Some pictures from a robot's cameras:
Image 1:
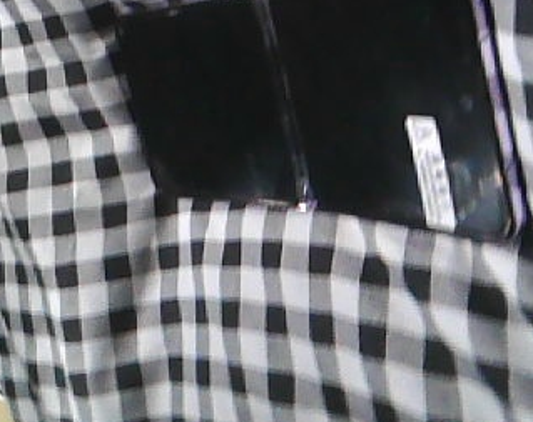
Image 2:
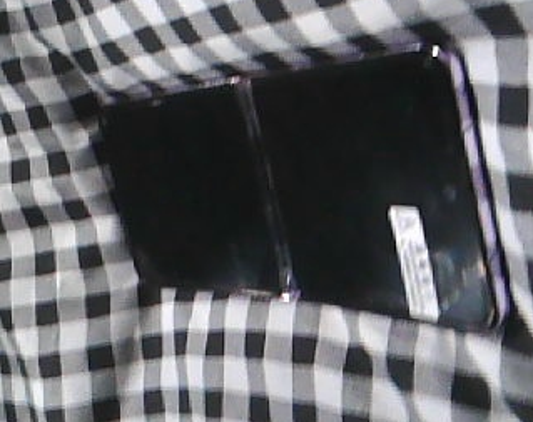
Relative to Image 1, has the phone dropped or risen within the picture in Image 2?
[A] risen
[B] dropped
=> B
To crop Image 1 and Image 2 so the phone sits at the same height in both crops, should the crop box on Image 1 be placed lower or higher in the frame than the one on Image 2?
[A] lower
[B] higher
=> B
